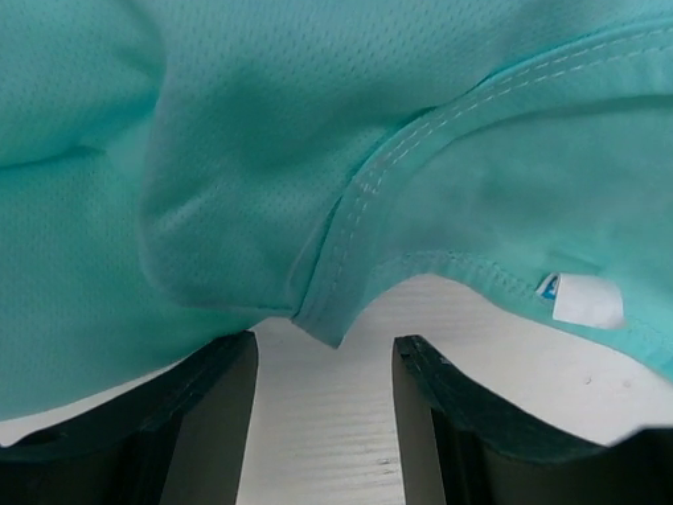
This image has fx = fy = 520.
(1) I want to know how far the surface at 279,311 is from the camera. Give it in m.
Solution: 0.123 meters
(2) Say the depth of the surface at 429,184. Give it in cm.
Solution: 12.4 centimeters
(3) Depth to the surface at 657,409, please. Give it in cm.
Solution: 19.6 centimeters
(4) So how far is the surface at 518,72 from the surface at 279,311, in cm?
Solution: 7.3 centimeters
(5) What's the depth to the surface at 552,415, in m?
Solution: 0.189 meters
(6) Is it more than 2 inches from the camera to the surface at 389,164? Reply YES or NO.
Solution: YES
